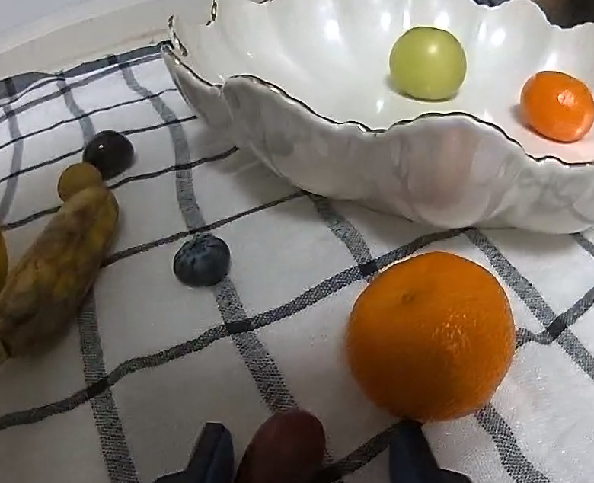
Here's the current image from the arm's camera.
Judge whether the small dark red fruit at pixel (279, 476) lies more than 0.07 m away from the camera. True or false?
true

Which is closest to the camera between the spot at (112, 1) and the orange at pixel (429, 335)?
orange at pixel (429, 335)

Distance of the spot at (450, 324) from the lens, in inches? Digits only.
4.2

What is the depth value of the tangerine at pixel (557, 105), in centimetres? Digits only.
22.7

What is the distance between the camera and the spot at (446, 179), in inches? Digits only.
5.2

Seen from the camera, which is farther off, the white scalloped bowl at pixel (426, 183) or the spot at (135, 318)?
spot at (135, 318)

